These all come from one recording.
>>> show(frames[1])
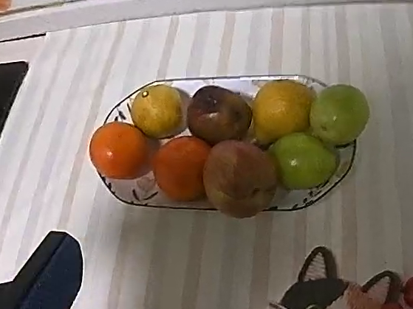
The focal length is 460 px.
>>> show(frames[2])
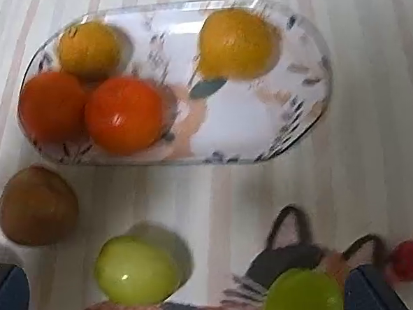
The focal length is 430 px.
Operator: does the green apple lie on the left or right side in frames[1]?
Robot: right
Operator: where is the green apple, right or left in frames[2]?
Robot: left
